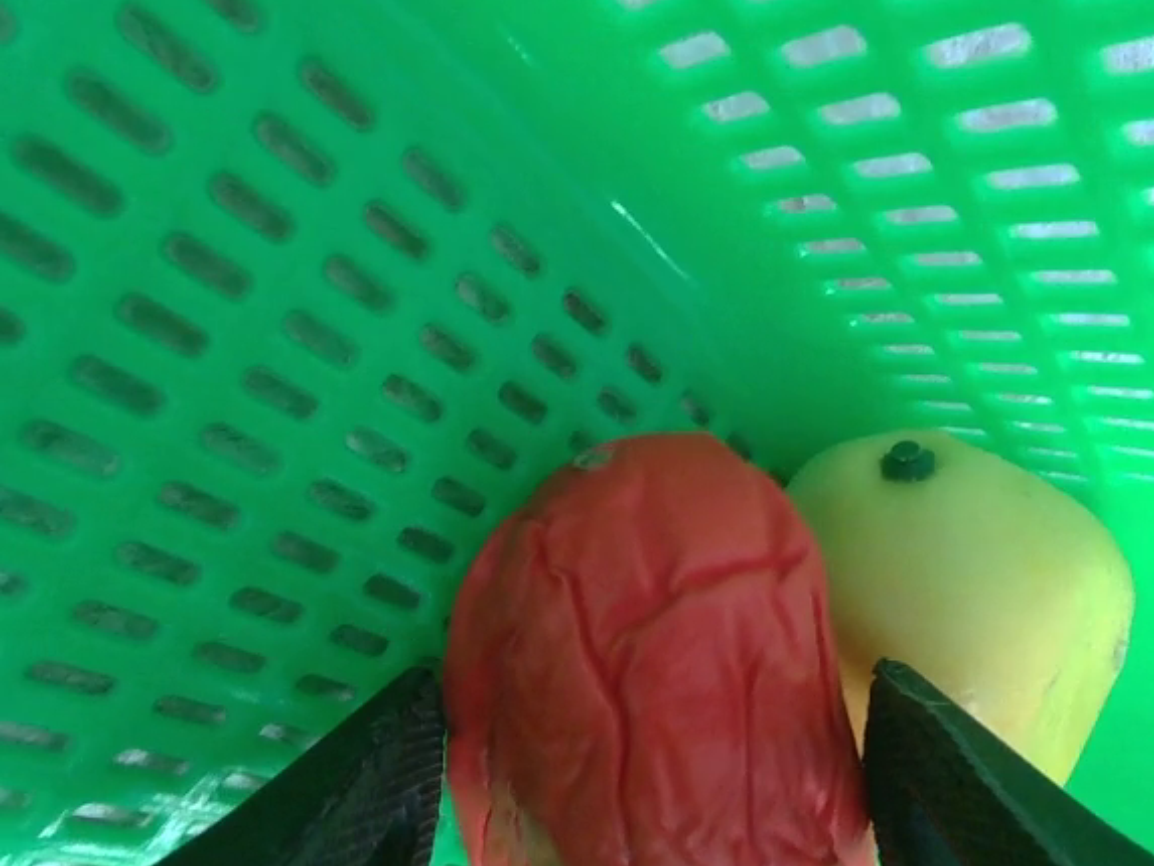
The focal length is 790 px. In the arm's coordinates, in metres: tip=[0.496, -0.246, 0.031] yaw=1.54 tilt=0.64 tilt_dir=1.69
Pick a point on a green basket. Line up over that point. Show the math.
Green basket: at (377, 228)
Where the gripper would land: (653, 706)
Offset right in the picture ≈ -0.020 m
Offset up in the picture ≈ 0.056 m
Picture right, in the arm's axes = (cos(yaw), sin(yaw)) = (cos(1.54), sin(1.54)) = (0.031, 1.000)
Picture up, in the arm's axes = (-sin(yaw), cos(yaw)) = (-1.000, 0.031)
Move = offset right * picture right + offset up * picture up = -0.020 * (0.031, 1.000) + 0.056 * (-1.000, 0.031) = (-0.057, -0.018) m
New position = tip + move = (0.496, -0.246) + (-0.057, -0.018) = (0.439, -0.264) m
Length of the move = sqrt((-0.057)^2 + (-0.018)^2) = 0.060 m
Lined up before moving (within 0.02 m)? 0.060 >= 0.02, so no
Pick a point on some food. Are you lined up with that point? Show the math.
Food: at (651, 752)
Where the gripper would land: (653, 706)
Offset right in the picture ≈ -0.010 m
Offset up in the picture ≈ 0.010 m, ignoring height (the point only appears below the landing spot because of the viewpoint)
Picture right, in the arm's axes = (cos(yaw), sin(yaw)) = (cos(1.54), sin(1.54)) = (0.031, 1.000)
Picture up, in the arm's axes = (-sin(yaw), cos(yaw)) = (-1.000, 0.031)
Move = offset right * picture right + offset up * picture up = -0.010 * (0.031, 1.000) + 0.010 * (-1.000, 0.031) = (-0.010, -0.010) m
New position = tip + move = (0.496, -0.246) + (-0.010, -0.010) = (0.486, -0.256) m
Length of the move = sqrt((-0.010)^2 + (-0.010)^2) = 0.014 m
Lined up (within 0.02 m)? 0.014 < 0.02, so yes
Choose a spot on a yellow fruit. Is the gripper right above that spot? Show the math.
Yellow fruit: at (973, 572)
Where the gripper would land: (653, 706)
Offset right in the picture ≈ 0.037 m
Offset up in the picture ≈ 0.014 m
Picture right, in the arm's axes = (cos(yaw), sin(yaw)) = (cos(1.54), sin(1.54)) = (0.031, 1.000)
Picture up, in the arm's axes = (-sin(yaw), cos(yaw)) = (-1.000, 0.031)
Move = offset right * picture right + offset up * picture up = 0.037 * (0.031, 1.000) + 0.014 * (-1.000, 0.031) = (-0.013, 0.037) m
New position = tip + move = (0.496, -0.246) + (-0.013, 0.037) = (0.483, -0.209) m
Length of the move = sqrt((-0.013)^2 + 0.037^2) = 0.039 m
Lined up (within 0.02 m)? 0.039 >= 0.02, so no
